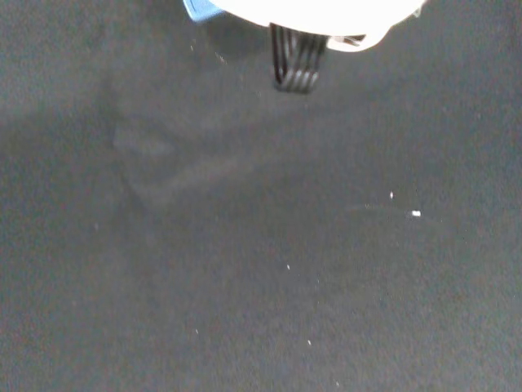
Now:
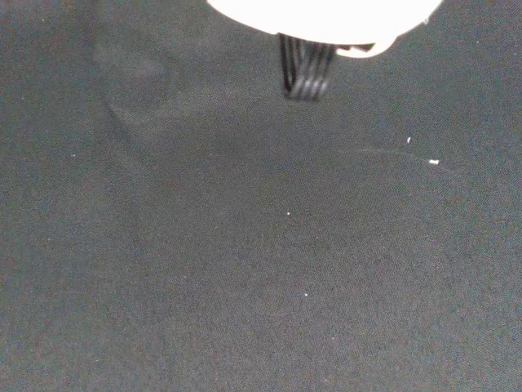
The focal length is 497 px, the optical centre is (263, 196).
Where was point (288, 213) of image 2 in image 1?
[288, 267]
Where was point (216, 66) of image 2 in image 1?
[218, 142]
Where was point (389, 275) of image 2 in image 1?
[385, 320]
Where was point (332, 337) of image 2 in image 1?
[337, 383]
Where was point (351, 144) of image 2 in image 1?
[340, 201]
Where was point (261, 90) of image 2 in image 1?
[257, 160]
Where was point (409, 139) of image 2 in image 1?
[391, 194]
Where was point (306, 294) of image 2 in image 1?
[309, 342]
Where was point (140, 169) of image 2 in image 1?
[155, 235]
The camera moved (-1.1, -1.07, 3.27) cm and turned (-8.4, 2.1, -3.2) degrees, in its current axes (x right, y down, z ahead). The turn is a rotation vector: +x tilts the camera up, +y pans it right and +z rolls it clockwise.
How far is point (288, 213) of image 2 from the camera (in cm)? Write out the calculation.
Same point in image 1: (288, 267)
Lens distortion: small
Corrected for the turn = (288, 267) rotated by (8.4, -2.1, 3.2) degrees = (268, 194)
Shift in x = 268 - 288 = -20 px
Pixels from centre = 268 - 263 = 5 px
Depth = (focal length * move right - pixels from centre * move ahead) / shift = (497 * (-1.1) - 5 * 3.27) / (-20) = (-546.7 - 16.35) / (-20) = -563.05 / (-20) = 28.2 cm
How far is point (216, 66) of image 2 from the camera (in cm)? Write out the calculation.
Same point in image 1: (218, 142)
Lens distortion: small
Corrected for the turn = (218, 142) rotated by (8.4, -2.1, 3.2) degrees = (203, 63)
Shift in x = 203 - 216 = -13 px
Pixels from centre = 203 - 263 = -60 px
Depth = (focal length * move right - pixels from centre * move ahead) / shift = (497 * (-1.1) - (-60) * 3.27) / (-13) = (-546.7 - (-196.2)) / (-13) = -350.5 / (-13) = 27.0 cm
